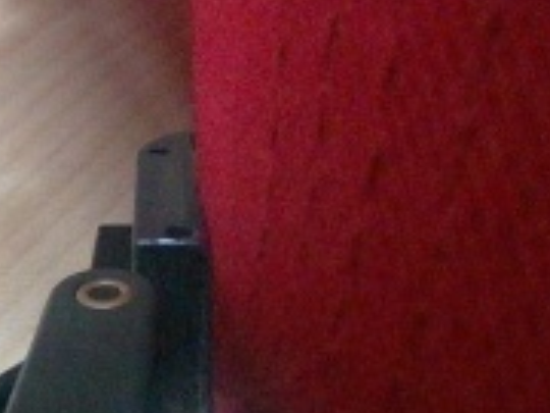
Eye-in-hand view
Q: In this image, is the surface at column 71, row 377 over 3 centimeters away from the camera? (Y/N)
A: Y
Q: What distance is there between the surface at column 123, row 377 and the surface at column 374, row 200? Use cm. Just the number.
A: 2.8
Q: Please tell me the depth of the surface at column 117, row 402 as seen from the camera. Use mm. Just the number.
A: 59
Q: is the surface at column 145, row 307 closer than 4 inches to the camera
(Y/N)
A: Y
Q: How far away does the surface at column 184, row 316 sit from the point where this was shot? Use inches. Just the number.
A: 3.5
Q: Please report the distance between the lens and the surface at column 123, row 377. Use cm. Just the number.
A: 6.1
